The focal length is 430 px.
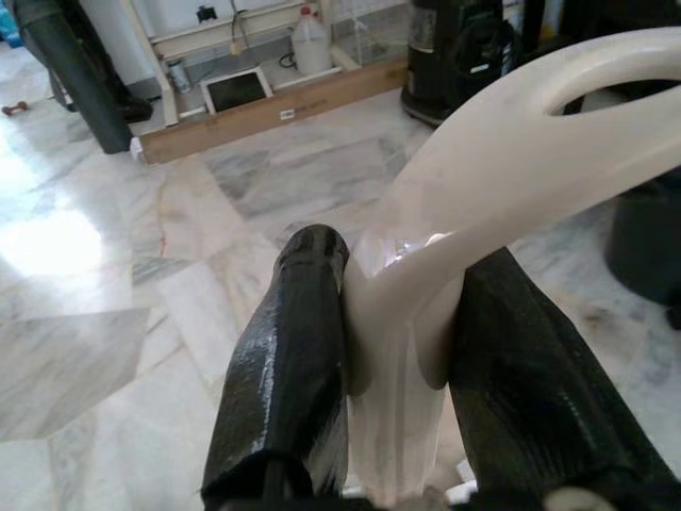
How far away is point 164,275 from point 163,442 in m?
0.453

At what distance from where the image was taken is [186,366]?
92.4 cm

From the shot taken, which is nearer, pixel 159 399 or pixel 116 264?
pixel 159 399

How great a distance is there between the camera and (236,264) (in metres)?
1.123

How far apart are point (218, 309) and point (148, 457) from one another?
339 mm

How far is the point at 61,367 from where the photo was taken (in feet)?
3.182

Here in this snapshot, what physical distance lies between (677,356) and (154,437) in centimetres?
100.7

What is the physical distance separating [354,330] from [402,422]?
2.8 cm

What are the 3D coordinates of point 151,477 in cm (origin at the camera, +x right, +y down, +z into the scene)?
(-34.3, 41.8, 77.9)

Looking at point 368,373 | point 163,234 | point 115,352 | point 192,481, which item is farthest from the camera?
point 163,234

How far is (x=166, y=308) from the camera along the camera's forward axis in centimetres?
105.2

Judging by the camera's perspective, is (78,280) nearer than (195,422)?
No

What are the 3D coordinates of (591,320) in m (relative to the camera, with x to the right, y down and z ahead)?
(0.510, 0.150, 0.872)

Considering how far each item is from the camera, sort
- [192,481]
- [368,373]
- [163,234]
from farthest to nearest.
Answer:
[163,234] → [192,481] → [368,373]

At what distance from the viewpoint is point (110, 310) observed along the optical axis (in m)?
1.073

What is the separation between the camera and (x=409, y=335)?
68 millimetres

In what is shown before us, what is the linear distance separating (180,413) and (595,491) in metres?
0.900

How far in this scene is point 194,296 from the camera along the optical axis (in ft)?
3.492

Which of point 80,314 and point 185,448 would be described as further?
point 80,314

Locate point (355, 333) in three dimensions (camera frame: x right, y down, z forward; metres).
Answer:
(0.003, 0.014, 0.070)

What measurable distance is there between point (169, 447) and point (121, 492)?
10.1cm

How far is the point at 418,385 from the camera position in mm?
79

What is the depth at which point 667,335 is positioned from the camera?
835 mm
